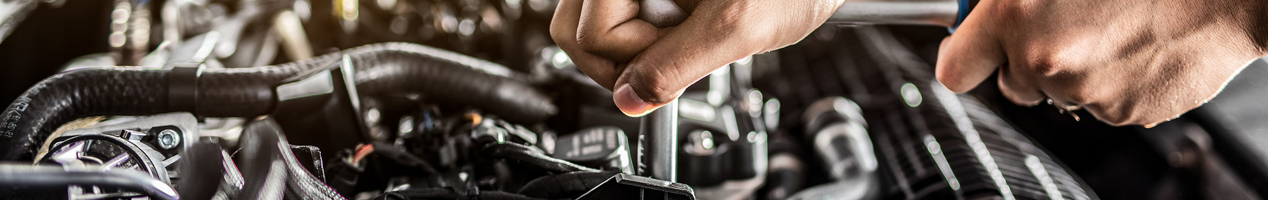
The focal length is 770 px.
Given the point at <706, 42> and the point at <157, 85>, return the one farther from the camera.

the point at <157, 85>

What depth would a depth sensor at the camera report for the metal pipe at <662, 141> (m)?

around 0.352 metres

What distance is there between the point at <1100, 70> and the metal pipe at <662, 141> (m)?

around 0.179 metres

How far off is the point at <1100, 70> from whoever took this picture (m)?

around 0.299 metres

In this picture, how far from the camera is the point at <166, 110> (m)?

around 0.339 metres

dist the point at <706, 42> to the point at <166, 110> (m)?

around 0.243 metres

